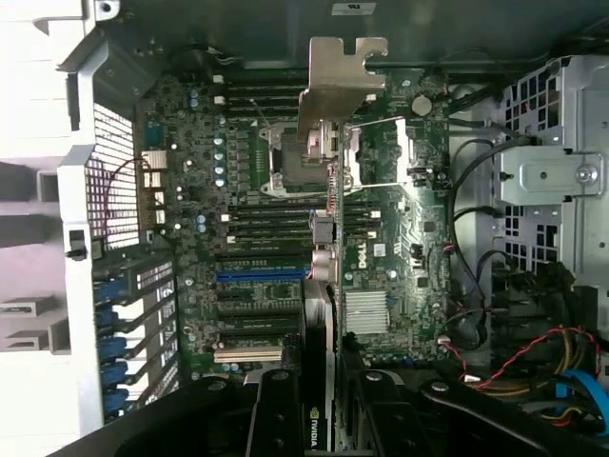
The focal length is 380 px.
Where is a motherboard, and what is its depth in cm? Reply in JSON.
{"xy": [238, 205], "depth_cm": 38.0}
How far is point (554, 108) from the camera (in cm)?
31.7
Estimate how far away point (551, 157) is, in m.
0.30
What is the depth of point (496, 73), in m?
0.39
